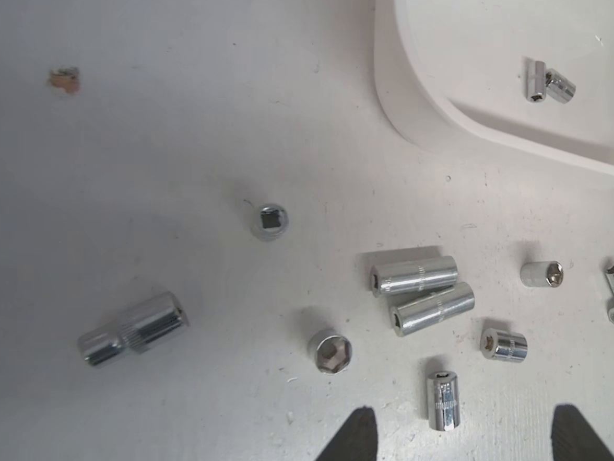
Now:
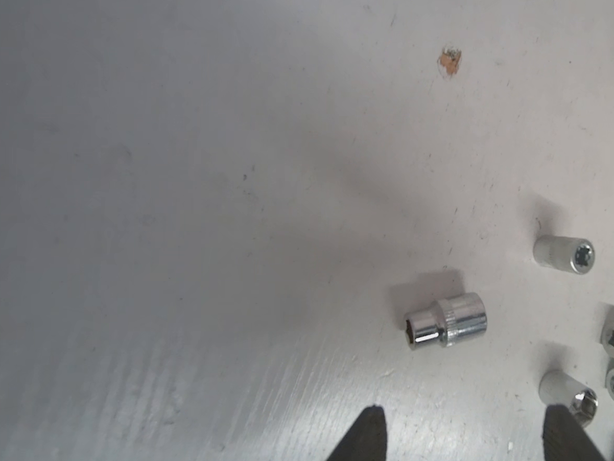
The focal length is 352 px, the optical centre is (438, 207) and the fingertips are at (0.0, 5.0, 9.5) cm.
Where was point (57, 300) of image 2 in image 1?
out of view
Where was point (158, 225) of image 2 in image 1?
out of view
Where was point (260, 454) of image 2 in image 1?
out of view
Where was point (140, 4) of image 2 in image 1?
out of view
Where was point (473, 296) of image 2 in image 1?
[165, 296]
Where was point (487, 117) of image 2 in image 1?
[140, 122]
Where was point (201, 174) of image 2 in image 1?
out of view
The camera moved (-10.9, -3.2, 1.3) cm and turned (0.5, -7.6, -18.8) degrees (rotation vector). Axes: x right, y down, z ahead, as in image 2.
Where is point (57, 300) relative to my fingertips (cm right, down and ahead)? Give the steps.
Same point in image 1: out of view, so can't triangulate
Depth by eye ~ 9.7 cm
Right of the camera ~ -10.6 cm
Down from the camera ~ 2.4 cm
Offset = (right, down, depth) - fingertips = (-10.6, 2.4, 9.7) - (0.0, 5.0, 9.5) = (-10.6, -2.6, 0.2) cm
Would the fingertips close on that exact spot? no
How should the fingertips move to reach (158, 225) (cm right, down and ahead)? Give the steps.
Same point in image 1: out of view, so can't triangulate
Depth by eye ~ 10.6 cm
Right of the camera = (x - centre x) * depth / focal length = (158 - 438) * 10.6 / 352 = -8.4 cm
Down from the camera = (y - centre y) * depth / focal length = (225 - 207) * 10.6 / 352 = 0.5 cm
Offset = (right, down, depth) - fingertips = (-8.4, 0.5, 10.6) - (0.0, 5.0, 9.5) = (-8.4, -4.5, 1.1) cm
Would the fingertips close on that exact spot? no
